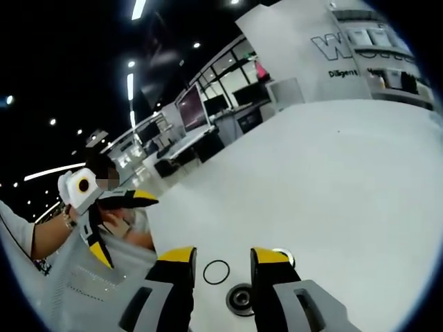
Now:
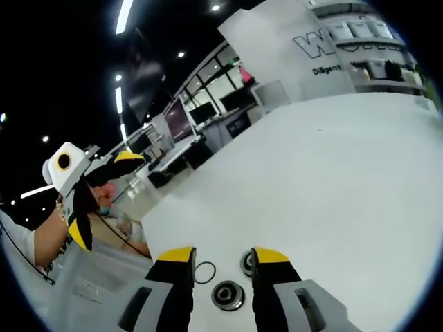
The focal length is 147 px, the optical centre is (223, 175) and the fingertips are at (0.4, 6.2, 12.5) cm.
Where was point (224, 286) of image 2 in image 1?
[242, 289]
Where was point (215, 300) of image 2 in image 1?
[230, 304]
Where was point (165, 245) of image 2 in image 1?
[171, 239]
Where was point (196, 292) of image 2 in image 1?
[201, 292]
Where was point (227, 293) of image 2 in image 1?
[245, 298]
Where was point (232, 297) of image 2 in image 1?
[250, 301]
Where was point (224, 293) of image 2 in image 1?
[241, 297]
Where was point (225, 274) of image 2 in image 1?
[240, 275]
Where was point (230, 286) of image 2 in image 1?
[248, 290]
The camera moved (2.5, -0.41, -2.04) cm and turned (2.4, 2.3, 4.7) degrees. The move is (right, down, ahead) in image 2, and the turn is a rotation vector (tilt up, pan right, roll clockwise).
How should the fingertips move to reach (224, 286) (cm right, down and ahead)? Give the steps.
Same point in image 1: (242, 289)
Lens distortion: too large to triangulate
Depth: about 15.0 cm
Right of the camera: about 0.2 cm
Down from the camera: about 14.4 cm
Offset = (right, down, depth) - fingertips = (0.2, 14.4, 15.0) - (0.4, 6.2, 12.5) = (-0.2, 8.2, 2.5) cm
If I closed now, would that point be between the fingertips? no
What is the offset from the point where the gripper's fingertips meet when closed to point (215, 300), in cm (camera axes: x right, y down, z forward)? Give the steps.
Same point in image 1: (230, 304)
Lens distortion: too large to triangulate
Depth: about 13.5 cm
Right of the camera: about -1.0 cm
Down from the camera: about 15.9 cm
Offset = (right, down, depth) - fingertips = (-1.0, 15.9, 13.5) - (0.4, 6.2, 12.5) = (-1.4, 9.7, 1.0) cm
If I closed now, would that point be between the fingertips? no
